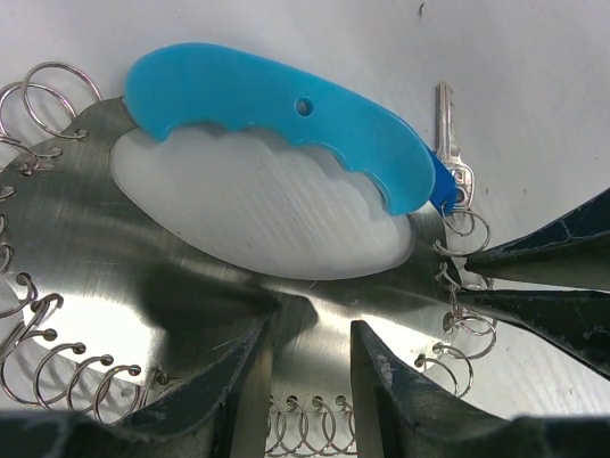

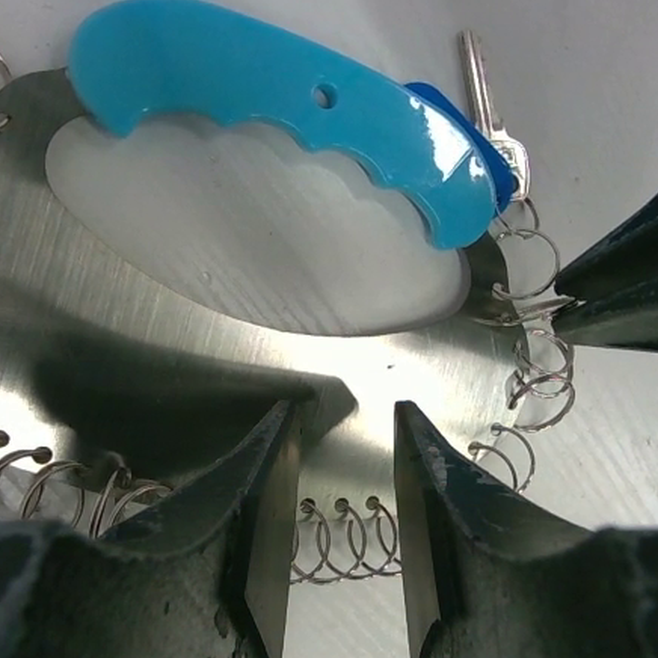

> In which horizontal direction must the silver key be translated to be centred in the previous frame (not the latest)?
left
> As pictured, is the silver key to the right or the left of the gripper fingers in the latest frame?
right
